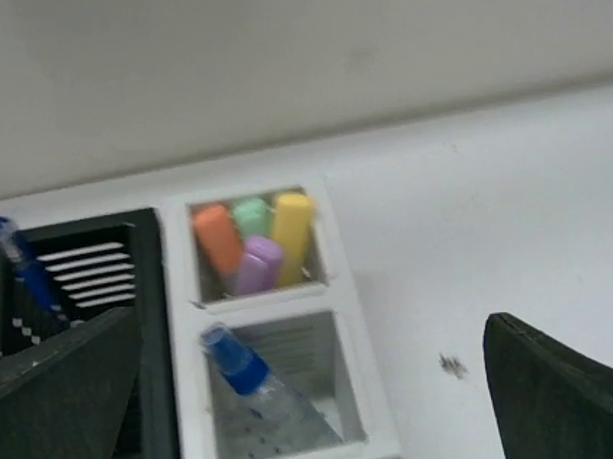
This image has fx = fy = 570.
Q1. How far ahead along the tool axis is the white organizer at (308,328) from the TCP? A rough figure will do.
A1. roughly 10 cm

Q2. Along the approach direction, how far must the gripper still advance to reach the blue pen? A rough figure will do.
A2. roughly 13 cm

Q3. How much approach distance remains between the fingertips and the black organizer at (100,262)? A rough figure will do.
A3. roughly 15 cm

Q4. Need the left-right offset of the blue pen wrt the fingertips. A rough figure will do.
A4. left by 18 cm

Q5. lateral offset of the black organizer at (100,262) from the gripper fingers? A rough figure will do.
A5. left by 15 cm

